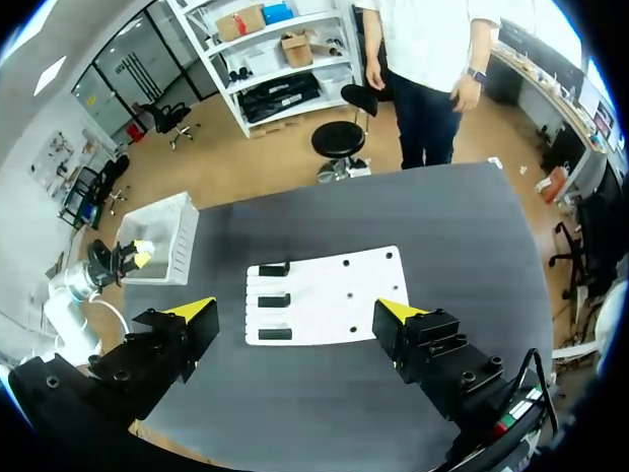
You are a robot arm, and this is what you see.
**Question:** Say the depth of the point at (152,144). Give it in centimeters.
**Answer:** About 265.6 cm

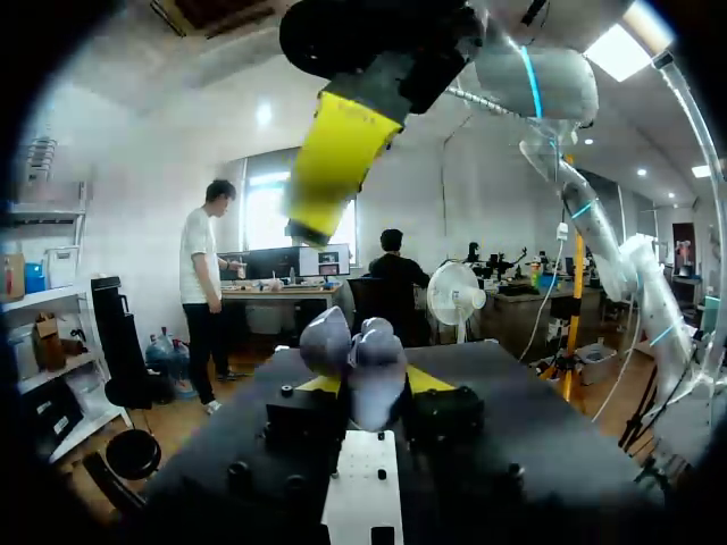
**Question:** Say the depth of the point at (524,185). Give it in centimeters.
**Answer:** About 259.8 cm

